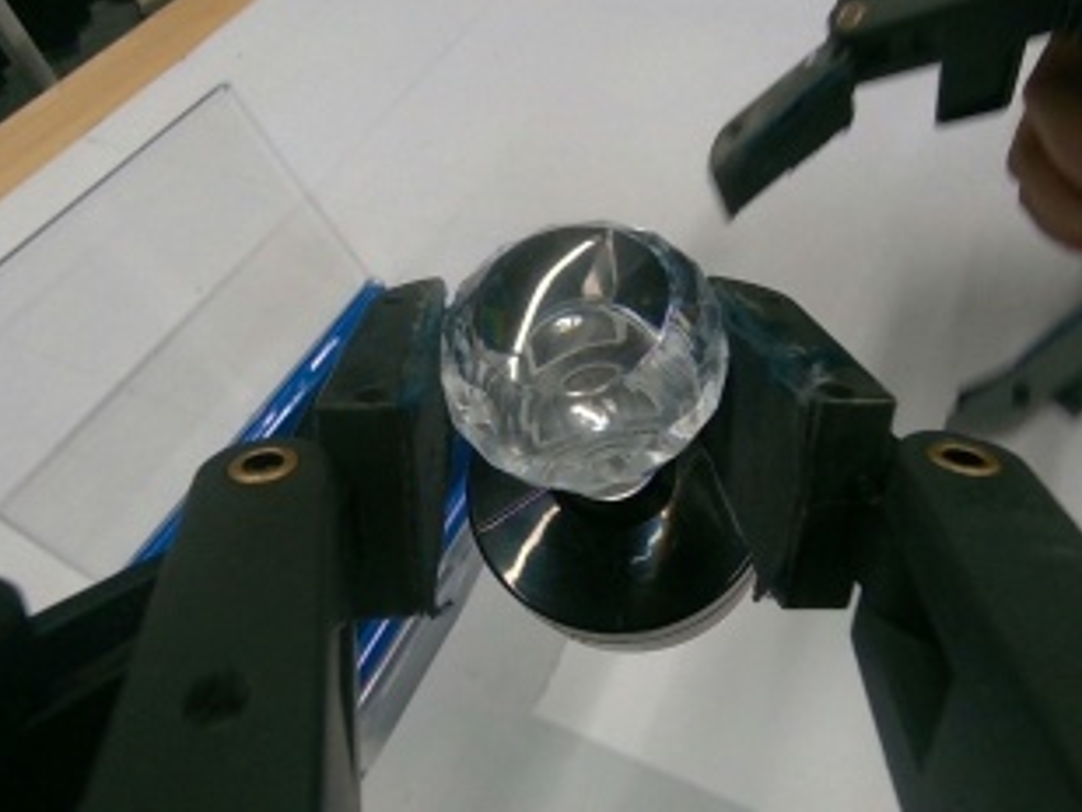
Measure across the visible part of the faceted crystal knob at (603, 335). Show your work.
Real span ≈ 3.4 cm
Opposite edges: (484, 455), (682, 257)
Apparent span = √((682 − 484)² + (455 − 257)²) = 280 px
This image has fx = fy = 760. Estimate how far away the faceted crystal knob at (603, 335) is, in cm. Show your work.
Distance = focal length × real span / apparent span = 760 × 3.4 / 280 = 9.2 cm
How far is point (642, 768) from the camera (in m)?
0.19
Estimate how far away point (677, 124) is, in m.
0.35
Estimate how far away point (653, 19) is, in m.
0.41
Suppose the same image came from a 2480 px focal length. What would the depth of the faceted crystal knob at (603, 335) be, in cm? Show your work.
Distance = focal length × real span / apparent span = 2480 × 3.4 / 280 = 30.1 cm
